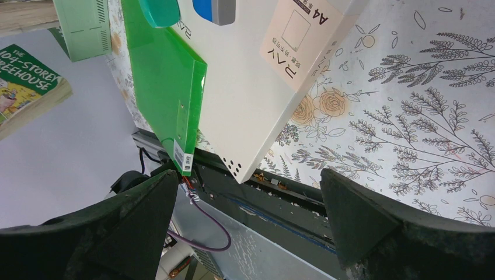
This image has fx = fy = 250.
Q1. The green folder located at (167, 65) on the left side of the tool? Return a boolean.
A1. true

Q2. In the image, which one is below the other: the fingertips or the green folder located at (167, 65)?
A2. the fingertips

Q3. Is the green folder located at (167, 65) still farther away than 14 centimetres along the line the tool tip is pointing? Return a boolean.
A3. true

